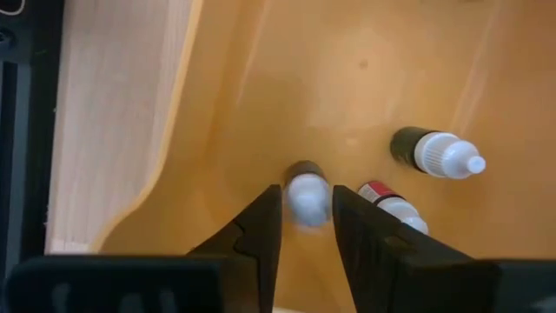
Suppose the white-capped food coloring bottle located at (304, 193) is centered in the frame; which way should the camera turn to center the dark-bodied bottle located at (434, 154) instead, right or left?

Right.

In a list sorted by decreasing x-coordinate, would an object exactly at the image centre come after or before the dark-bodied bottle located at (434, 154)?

After.

